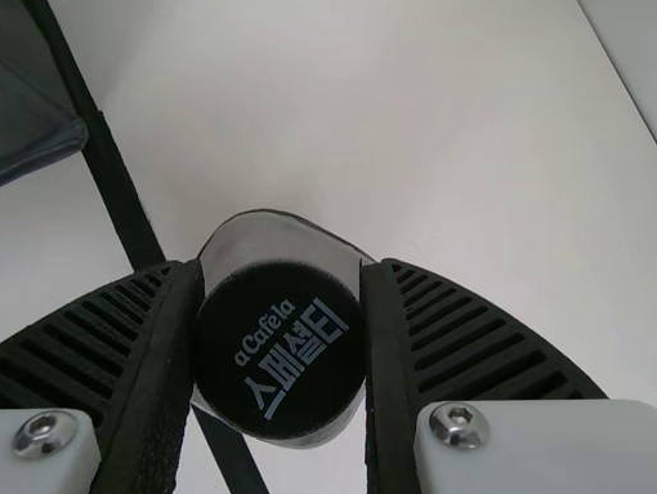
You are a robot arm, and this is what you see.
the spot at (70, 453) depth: 6.0 cm
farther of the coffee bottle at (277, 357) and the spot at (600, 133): the spot at (600, 133)
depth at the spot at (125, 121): 29.1 cm
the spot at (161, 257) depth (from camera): 28.3 cm
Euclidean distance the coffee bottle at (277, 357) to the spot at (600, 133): 29.3 cm
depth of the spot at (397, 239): 29.5 cm
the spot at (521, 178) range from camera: 30.6 cm
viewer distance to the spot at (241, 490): 27.1 cm
